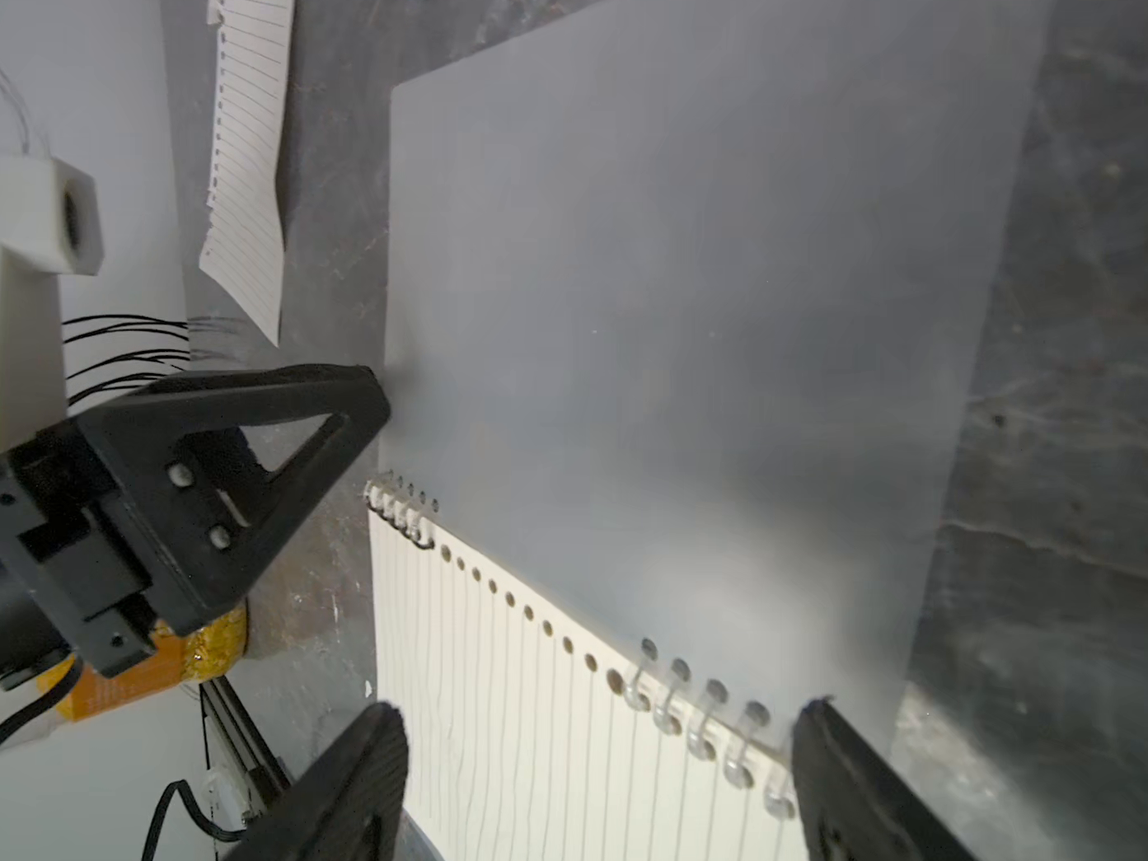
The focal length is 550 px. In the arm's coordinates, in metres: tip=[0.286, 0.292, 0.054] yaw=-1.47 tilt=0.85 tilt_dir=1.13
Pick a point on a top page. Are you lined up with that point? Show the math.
Top page: at (554, 761)
Where the gripper would land if lowered straight down: (739, 639)
Offset right in the image ≈ -0.064 m
Offset up in the image ≈ -0.057 m
Image right, in the arm's axes = (cos(yaw), sin(yaw)) = (cos(-1.47), sin(-1.47)) = (0.101, -0.995)
Image up, in the arm's axes = (-sin(yaw), cos(yaw)) = (0.995, 0.101)
Move = offset right × image right + offset up × image up = -0.064 × (0.101, -0.995) + (-0.057) × (0.995, 0.101) = (-0.063, 0.058) m
Target = tip + move = (0.286, 0.292) + (-0.063, 0.058) = (0.223, 0.350) m
Distance to move = √((-0.063)² + 0.058²) = 0.086 m
Lined up (within 0.02 m)? 0.086 ≥ 0.02, so no
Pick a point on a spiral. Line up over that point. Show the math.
Spiral: at (701, 741)
Where the gripper would land if lowered straight down: (739, 639)
Offset right in the image ≈ -0.008 m
Offset up in the image ≈ -0.025 m
Image right, in the arm's axes = (cos(yaw), sin(yaw)) = (cos(-1.47), sin(-1.47)) = (0.101, -0.995)
Image up, in the arm's axes = (-sin(yaw), cos(yaw)) = (0.995, 0.101)
Move = offset right × image right + offset up × image up = -0.008 × (0.101, -0.995) + (-0.025) × (0.995, 0.101) = (-0.026, 0.005) m
Target = tip + move = (0.286, 0.292) + (-0.026, 0.005) = (0.260, 0.297) m
Distance to move = √((-0.026)² + 0.005²) = 0.026 m
Already lined up (within 0.02 m)? 0.026 ≥ 0.02, so no
